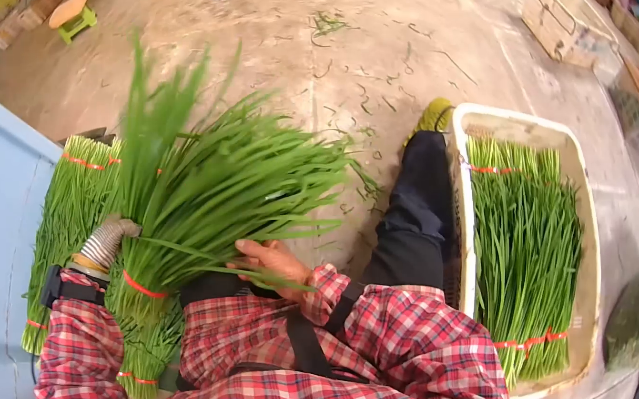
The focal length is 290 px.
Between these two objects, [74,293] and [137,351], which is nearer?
[74,293]

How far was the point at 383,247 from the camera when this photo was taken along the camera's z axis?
579 millimetres

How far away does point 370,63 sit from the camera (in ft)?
3.702

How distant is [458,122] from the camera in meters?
0.604

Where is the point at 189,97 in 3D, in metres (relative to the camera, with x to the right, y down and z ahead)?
(-0.192, -0.159, 0.394)

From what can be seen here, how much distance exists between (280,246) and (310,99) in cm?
79.4

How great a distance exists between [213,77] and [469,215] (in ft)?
3.700

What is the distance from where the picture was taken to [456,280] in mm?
576

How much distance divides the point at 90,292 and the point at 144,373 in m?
0.616

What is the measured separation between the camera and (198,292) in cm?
44.0

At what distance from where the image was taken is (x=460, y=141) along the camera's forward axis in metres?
0.590

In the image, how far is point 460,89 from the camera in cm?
109.0

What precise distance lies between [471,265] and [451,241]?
12.4 centimetres

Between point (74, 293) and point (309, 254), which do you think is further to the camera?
point (309, 254)

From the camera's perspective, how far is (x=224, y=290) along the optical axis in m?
0.431

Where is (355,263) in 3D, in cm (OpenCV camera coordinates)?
(11.0, 18.8, 85.6)

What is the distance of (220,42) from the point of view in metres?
1.226

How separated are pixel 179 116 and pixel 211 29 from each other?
1.207m

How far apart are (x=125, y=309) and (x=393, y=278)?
0.490 m

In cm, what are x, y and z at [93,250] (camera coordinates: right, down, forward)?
(-30.7, 7.2, 31.1)
